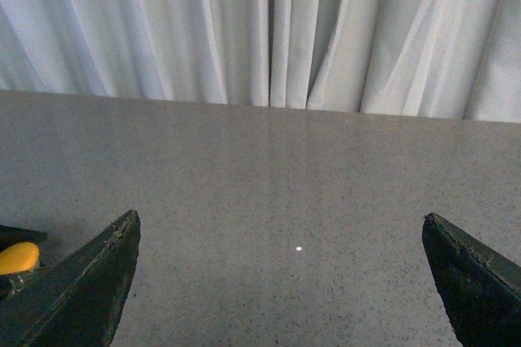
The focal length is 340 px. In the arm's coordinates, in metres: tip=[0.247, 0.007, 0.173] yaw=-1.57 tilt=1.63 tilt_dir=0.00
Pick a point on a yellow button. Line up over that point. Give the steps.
Yellow button: pixel (20, 257)
Where the gripper would land: below the picture
Error right in the picture ≈ -0.214 m
Error up in the picture ≈ 0.137 m
Picture right, in the arm's axes = (cos(yaw), sin(yaw)) = (cos(-1.57), sin(-1.57)) = (0.001, -1.000)
Picture up, in the arm's axes = (-sin(yaw), cos(yaw)) = (1.000, 0.001)
Move = error right × picture right + error up × picture up = -0.214 × (0.001, -1.000) + 0.137 × (1.000, 0.001) = (0.137, 0.214) m
New position = tip + move = (0.247, 0.007) + (0.137, 0.214) = (0.384, 0.221) m
Length of the move = √(0.137² + 0.214²) = 0.254 m
Lined up before moving (within 0.02 m)? 0.254 ≥ 0.02, so no
